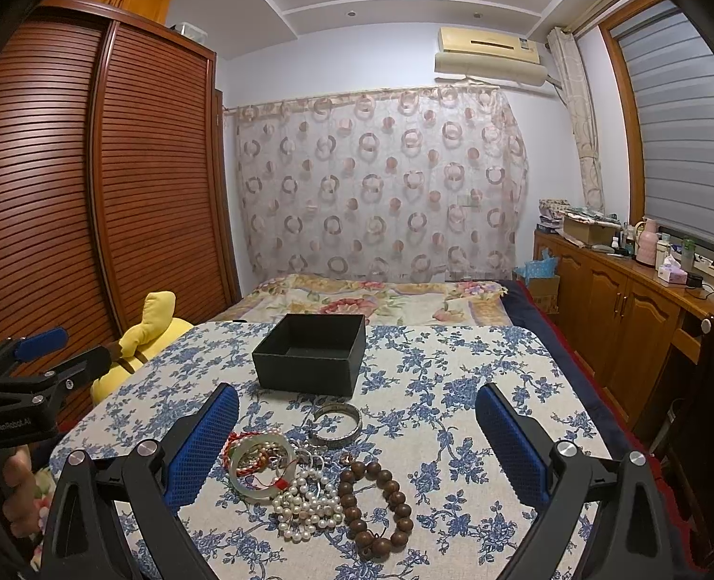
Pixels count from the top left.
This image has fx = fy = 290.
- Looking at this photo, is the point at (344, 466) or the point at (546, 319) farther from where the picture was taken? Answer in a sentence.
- The point at (546, 319) is farther.
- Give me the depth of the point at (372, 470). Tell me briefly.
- Looks like 22.8 centimetres.
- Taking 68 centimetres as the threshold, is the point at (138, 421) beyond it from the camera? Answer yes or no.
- No.
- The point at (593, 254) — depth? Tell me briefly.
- About 121.0 centimetres.
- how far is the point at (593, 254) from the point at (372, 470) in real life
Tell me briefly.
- 166.1 centimetres
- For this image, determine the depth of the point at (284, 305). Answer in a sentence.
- The point at (284, 305) sits about 136.2 centimetres away.
